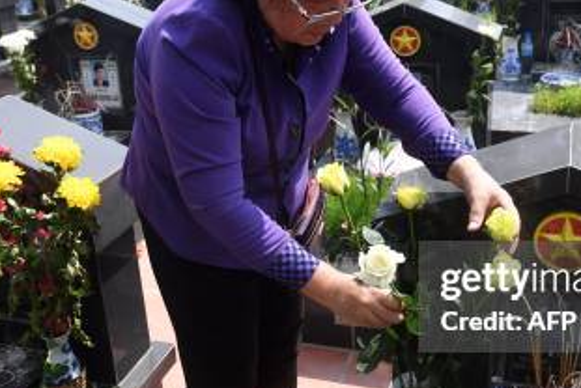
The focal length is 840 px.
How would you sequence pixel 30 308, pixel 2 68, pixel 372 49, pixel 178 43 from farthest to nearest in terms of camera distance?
pixel 2 68 → pixel 30 308 → pixel 372 49 → pixel 178 43

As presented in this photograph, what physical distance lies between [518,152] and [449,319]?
0.50 m

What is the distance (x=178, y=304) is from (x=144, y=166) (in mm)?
354

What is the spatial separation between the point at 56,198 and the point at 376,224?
898 mm

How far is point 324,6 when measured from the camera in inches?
62.4

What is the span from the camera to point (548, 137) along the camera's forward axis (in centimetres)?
228

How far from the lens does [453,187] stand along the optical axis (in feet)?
7.02

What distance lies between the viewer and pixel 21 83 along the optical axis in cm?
561

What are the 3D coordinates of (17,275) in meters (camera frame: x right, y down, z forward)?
(-0.77, 0.23, 2.39)

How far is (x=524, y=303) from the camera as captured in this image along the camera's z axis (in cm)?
213

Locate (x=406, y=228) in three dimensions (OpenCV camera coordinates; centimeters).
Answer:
(30, 9, 218)

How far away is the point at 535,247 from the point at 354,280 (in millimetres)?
667

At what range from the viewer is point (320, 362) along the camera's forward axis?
356 cm

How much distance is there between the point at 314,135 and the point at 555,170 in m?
0.61

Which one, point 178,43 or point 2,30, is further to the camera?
point 2,30

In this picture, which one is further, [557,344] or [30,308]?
[30,308]

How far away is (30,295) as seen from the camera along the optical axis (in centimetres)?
246

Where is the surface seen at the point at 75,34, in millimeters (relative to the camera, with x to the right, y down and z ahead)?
(-1422, -1060, 5584)

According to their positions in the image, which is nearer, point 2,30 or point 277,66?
point 277,66

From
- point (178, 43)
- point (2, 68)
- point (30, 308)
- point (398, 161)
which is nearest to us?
point (178, 43)

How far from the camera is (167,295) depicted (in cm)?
208

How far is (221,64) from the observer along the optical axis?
5.34 feet

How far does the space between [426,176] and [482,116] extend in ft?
9.38
